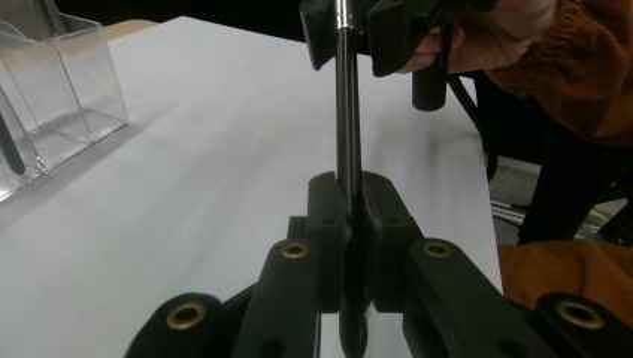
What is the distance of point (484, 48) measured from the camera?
245mm

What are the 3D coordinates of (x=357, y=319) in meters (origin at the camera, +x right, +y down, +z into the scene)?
(0.011, 0.039, 0.089)

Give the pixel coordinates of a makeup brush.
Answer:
(347, 112)

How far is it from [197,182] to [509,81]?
28.0 centimetres

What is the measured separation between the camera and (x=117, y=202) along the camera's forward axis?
221mm

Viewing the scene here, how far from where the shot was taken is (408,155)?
1.009 feet

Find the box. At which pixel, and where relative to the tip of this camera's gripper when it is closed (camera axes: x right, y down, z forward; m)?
[67, 82], offset (-0.186, -0.076, 0.113)

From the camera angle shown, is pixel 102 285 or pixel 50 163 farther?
pixel 50 163

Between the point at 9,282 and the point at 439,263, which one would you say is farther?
the point at 9,282

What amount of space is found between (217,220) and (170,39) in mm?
368

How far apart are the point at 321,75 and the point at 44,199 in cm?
32.5

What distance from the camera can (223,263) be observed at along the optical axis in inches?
7.66

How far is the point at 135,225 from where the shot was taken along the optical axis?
0.208 m

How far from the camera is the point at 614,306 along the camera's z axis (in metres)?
0.224

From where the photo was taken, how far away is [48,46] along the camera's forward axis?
207mm

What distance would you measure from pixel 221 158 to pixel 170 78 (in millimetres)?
168

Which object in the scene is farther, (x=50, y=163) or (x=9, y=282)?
(x=50, y=163)

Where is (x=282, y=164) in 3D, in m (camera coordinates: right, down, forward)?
(-0.029, -0.012, 0.275)

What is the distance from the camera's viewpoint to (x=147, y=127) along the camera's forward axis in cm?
29.4
